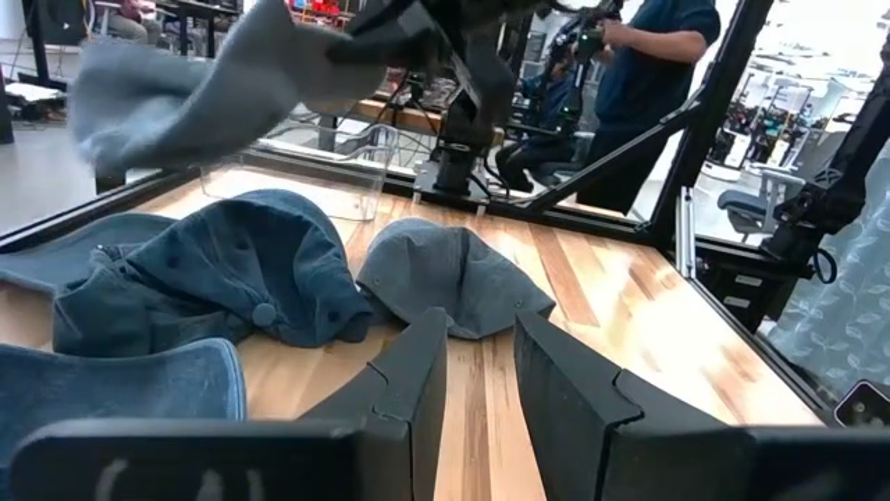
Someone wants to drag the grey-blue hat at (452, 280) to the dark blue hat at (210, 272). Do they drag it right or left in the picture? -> left
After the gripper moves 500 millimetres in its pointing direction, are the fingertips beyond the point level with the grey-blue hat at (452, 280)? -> yep
